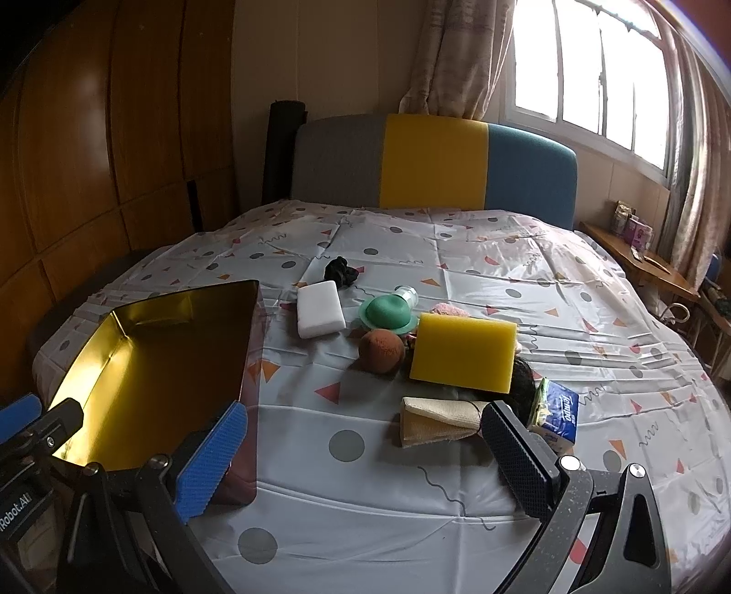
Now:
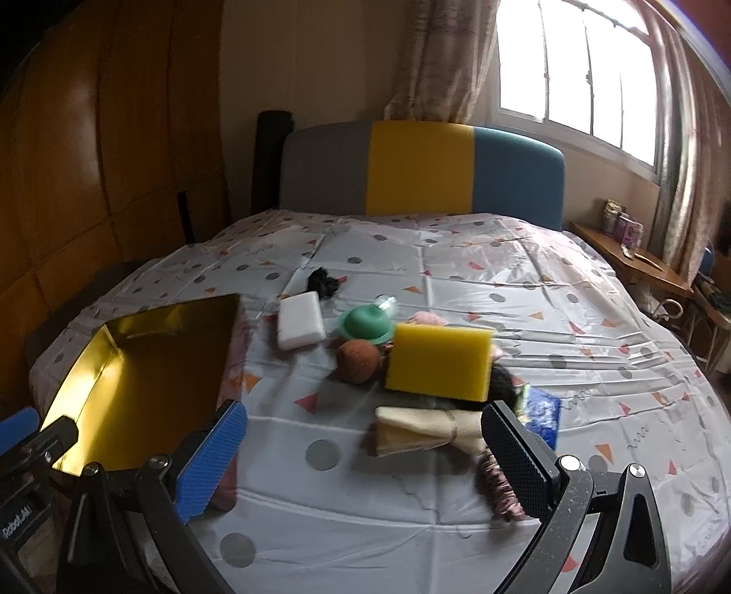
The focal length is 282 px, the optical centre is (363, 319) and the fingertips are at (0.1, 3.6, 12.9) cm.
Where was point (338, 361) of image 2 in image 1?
[360, 351]
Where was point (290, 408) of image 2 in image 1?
[312, 397]
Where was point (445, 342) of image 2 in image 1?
[470, 333]
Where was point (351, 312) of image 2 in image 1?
[372, 302]
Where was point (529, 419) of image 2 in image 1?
[550, 412]
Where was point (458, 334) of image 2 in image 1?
[482, 326]
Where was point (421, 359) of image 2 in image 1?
[446, 349]
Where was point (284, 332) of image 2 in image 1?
[304, 320]
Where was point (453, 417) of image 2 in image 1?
[479, 408]
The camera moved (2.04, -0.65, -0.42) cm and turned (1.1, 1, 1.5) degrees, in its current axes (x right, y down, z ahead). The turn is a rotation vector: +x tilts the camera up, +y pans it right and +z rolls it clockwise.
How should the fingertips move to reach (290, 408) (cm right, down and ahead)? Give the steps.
Same point in image 1: (312, 397)
Lens distortion: too large to triangulate
Depth by eye ≈ 26.8 cm
Right of the camera ≈ -7.4 cm
Down from the camera ≈ 9.1 cm
From the fingertips = (right, down, depth) − fingertips = (-7.4, 9.1, 26.8) − (0.1, 3.6, 12.9) = (-7.5, 5.5, 13.9) cm
Between the fingers? no
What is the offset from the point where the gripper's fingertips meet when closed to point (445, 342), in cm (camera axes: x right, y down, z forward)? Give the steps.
Same point in image 1: (470, 333)
Lens distortion: too large to triangulate
Depth by eye ≈ 26.5 cm
Right of the camera ≈ 8.0 cm
Down from the camera ≈ 2.2 cm
From the fingertips = (right, down, depth) − fingertips = (8.0, 2.2, 26.5) − (0.1, 3.6, 12.9) = (7.9, -1.4, 13.6) cm
Between the fingers? no
